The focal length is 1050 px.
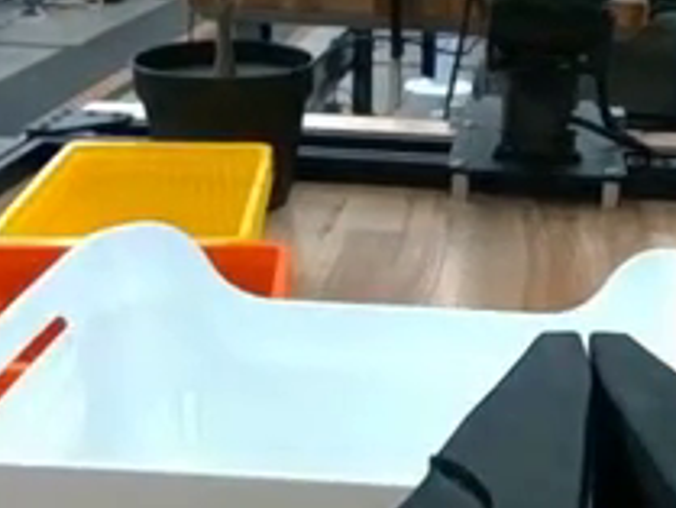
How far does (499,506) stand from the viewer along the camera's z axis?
0.068 m

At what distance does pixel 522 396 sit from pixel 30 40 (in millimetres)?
4856

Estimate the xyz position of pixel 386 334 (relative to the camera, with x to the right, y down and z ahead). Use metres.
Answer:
(0.017, 0.027, 0.353)

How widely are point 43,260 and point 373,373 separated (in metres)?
0.176

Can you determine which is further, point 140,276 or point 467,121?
point 467,121

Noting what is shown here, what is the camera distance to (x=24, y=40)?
15.340ft

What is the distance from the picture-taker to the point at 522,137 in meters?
0.750

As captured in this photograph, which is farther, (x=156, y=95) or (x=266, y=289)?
(x=156, y=95)

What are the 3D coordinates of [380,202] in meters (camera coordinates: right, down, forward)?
(0.032, -0.037, 0.743)

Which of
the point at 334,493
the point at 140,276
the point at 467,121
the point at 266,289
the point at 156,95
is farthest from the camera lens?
the point at 467,121

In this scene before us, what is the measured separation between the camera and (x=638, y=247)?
0.660 metres

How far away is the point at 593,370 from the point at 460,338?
0.845 ft

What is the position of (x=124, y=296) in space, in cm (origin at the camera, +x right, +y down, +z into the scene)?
(-6.5, 1.3, 34.5)

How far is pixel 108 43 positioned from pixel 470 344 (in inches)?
171.03

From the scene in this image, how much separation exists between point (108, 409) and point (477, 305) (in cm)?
28.6

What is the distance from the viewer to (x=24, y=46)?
4540mm

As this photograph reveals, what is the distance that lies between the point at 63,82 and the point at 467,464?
4.161m

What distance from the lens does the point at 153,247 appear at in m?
0.351

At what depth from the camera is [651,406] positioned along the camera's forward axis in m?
0.083

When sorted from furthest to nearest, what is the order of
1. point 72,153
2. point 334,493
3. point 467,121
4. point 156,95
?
point 467,121
point 156,95
point 72,153
point 334,493

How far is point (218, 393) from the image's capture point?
0.358 metres

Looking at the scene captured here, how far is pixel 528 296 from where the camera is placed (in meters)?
0.594

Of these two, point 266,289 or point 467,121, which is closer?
point 266,289
